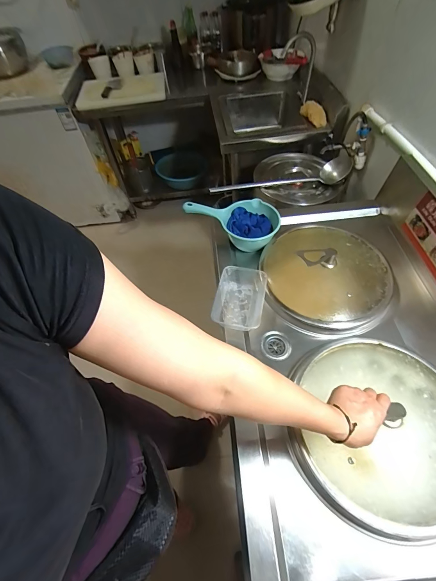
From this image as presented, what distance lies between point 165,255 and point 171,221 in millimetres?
281

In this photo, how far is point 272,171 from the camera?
109.5 centimetres

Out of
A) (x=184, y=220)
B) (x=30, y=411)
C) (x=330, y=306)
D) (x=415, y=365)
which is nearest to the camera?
(x=30, y=411)

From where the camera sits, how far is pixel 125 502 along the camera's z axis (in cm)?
40.0

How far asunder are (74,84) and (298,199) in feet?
4.263

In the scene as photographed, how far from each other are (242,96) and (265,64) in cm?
17.7

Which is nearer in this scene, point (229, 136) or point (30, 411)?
point (30, 411)

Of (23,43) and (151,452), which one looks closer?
(151,452)

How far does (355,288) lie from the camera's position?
0.667 metres

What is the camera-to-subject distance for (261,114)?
1.357 meters

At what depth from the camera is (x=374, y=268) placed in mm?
697

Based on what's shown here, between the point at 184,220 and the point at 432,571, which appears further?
the point at 184,220

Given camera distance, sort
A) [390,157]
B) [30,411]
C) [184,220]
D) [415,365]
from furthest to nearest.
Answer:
[184,220]
[390,157]
[415,365]
[30,411]

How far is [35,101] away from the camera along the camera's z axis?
4.199 ft

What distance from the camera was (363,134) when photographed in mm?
930

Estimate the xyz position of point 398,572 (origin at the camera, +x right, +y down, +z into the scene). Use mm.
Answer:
(271, 424, 427)

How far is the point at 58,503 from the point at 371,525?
474mm

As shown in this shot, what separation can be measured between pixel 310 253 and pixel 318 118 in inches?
31.75

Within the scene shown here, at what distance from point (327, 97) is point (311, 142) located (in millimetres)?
165

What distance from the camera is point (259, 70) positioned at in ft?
4.427

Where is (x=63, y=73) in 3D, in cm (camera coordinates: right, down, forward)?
(-80.9, -113.4, 148.2)

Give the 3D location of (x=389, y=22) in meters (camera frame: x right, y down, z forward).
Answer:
(0.512, -0.800, 0.848)

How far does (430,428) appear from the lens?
1.700ft
